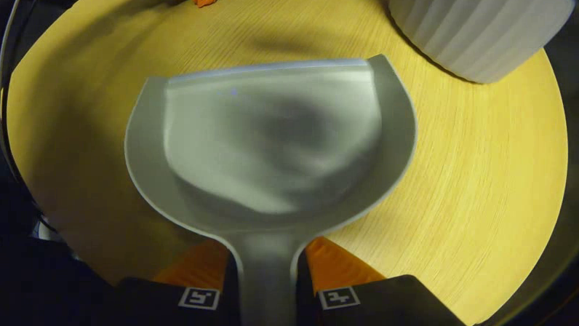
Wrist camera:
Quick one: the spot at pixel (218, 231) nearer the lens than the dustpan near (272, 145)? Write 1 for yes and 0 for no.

1

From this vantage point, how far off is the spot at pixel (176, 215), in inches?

Its depth is about 4.6 inches.

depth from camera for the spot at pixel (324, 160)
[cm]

Maybe 15.5 centimeters.

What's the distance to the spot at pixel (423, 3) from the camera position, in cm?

14.1 centimeters or so.

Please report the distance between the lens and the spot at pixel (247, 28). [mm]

212 millimeters or so.

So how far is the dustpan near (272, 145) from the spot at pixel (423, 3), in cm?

Approximately 20.8 centimeters.

